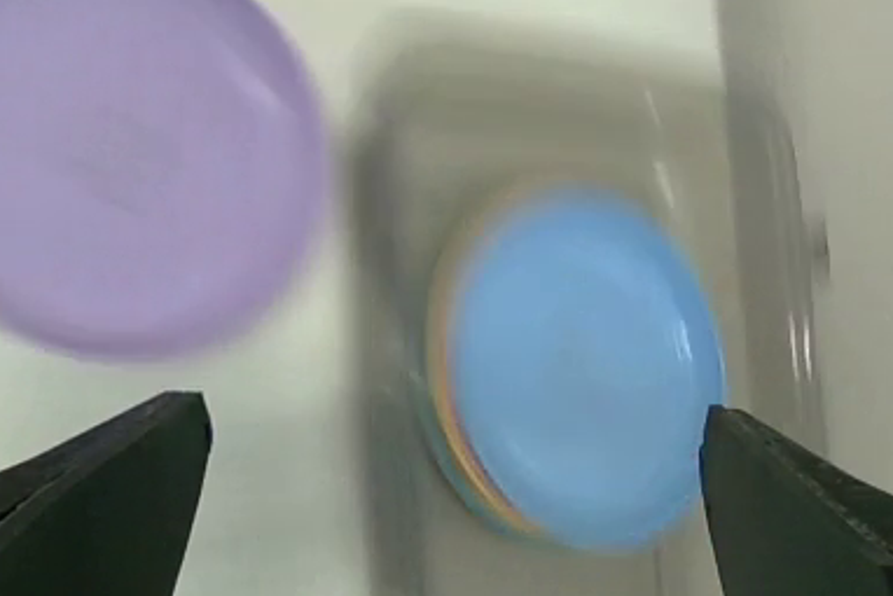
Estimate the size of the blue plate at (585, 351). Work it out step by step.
Actual size ≈ 20.0 cm
Edge pixels: (586, 190), (586, 548)
Size in the image = 548 − 190 = 358 px
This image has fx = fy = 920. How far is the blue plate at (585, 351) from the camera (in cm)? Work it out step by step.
Distance from the camera = focal length × actual size ÷ size in the image = 920 × 20.0 ÷ 358 = 51.4 cm
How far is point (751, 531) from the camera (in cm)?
11.9
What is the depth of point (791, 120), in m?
0.697
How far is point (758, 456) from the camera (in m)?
0.118
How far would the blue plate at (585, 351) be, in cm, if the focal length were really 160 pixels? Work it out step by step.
Distance from the camera = focal length × actual size ÷ size in the image = 160 × 20.0 ÷ 358 = 8.9 cm
